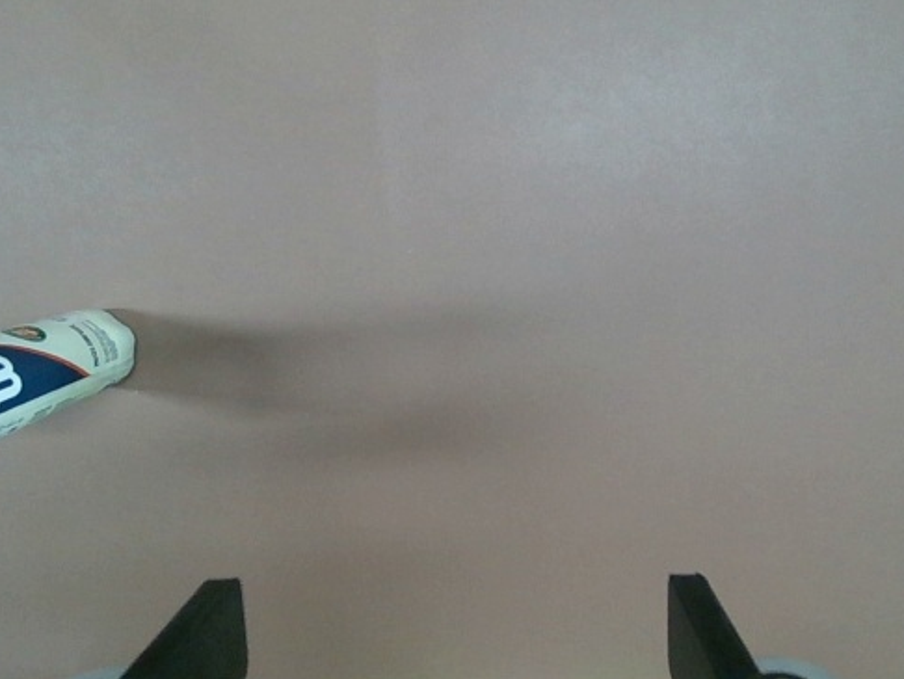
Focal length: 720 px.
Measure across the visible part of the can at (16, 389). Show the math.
Physical size ≈ 7.0 cm
Edges: (1, 332), (26, 425)
Apparent size = sqrt((26 - 1)^2 + (425 - 332)^2) = 96 px
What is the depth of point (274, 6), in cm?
60.4
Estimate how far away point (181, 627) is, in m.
0.13
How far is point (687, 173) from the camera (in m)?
0.61
